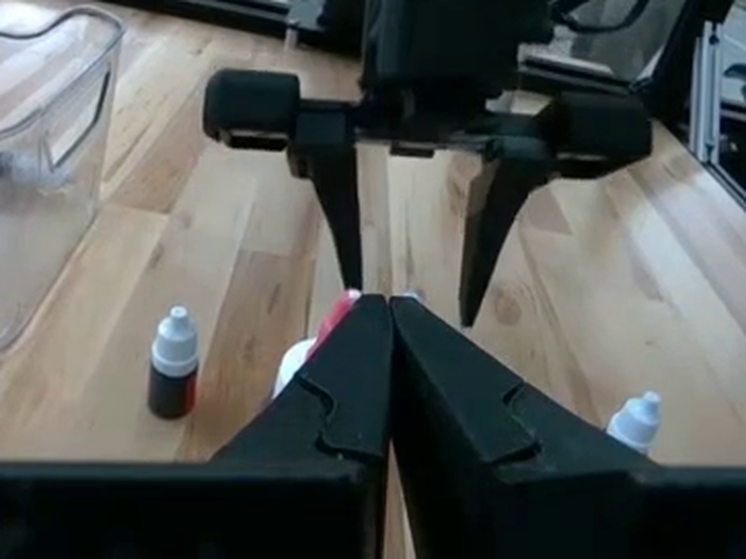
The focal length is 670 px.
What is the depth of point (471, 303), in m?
0.292
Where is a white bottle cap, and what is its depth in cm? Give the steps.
Pixel: (177, 333)
Opposite edges: (175, 307), (175, 377)
Span in the image = 377 - 307 = 70 px
Actual span ≈ 2.8 cm
Depth = focal length * actual span / span in the image = 670 * 2.8 / 70 = 26.8 cm
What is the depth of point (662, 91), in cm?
73.4
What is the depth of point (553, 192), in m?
0.526
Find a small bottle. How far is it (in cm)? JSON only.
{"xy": [173, 377], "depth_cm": 25.8}
